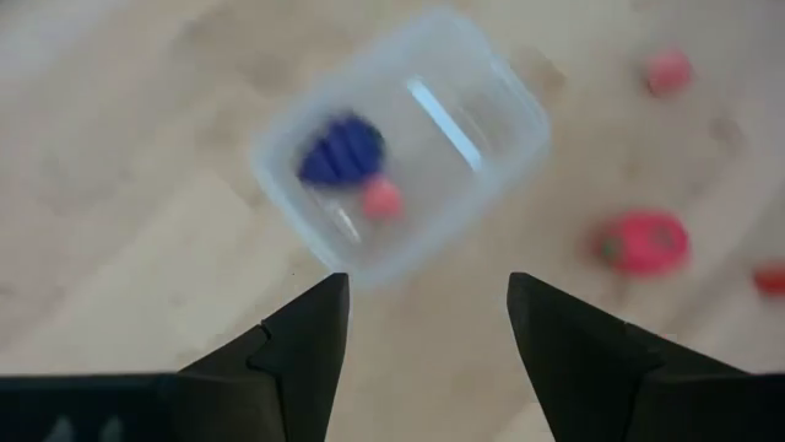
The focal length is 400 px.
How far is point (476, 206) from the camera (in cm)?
30.5
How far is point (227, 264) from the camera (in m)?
0.289
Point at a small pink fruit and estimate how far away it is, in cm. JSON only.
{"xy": [383, 204], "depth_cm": 27.4}
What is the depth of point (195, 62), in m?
0.299
